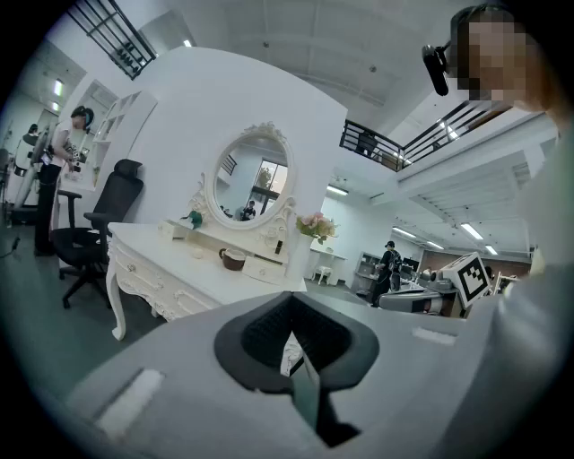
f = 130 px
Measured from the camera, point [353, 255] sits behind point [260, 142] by 2.79m.
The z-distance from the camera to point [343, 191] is 3.58m.
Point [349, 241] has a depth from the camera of 3.63m.
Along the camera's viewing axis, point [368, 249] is 3.61m out.
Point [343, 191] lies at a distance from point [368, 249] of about 1.84m.
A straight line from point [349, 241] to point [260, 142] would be 3.55m long.
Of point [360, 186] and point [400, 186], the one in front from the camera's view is point [400, 186].
